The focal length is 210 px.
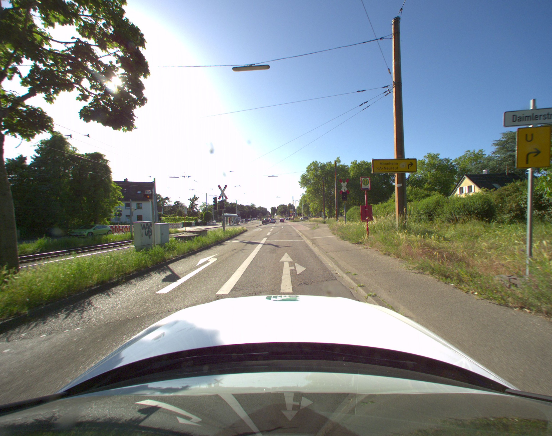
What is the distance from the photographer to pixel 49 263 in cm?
511

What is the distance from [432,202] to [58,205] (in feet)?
124

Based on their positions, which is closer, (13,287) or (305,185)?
(13,287)

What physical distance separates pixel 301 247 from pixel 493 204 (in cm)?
1268

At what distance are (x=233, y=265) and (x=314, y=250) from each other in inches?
163

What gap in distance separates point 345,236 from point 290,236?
19.0 feet

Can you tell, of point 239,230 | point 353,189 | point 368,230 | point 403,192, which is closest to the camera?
point 368,230

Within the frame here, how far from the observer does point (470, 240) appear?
5.57 metres

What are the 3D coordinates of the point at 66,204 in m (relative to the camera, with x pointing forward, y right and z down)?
(24.87, -25.72, -1.52)

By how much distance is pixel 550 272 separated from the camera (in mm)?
2707

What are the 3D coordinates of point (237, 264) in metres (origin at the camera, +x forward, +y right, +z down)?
(6.73, -1.36, 1.54)

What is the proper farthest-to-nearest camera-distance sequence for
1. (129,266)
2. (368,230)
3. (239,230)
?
(239,230)
(368,230)
(129,266)

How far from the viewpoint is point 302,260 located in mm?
7288

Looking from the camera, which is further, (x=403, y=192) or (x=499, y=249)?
(x=403, y=192)

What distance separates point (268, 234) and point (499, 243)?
15.3 meters

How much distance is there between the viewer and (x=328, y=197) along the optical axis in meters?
54.6

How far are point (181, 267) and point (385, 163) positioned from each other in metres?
8.95

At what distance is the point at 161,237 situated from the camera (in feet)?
32.7

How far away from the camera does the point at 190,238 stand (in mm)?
12147

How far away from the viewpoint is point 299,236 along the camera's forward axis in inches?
626

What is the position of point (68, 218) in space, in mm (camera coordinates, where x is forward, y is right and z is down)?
(24238, -24823, 253)

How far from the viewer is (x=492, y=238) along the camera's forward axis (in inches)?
216

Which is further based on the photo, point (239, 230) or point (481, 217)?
point (239, 230)
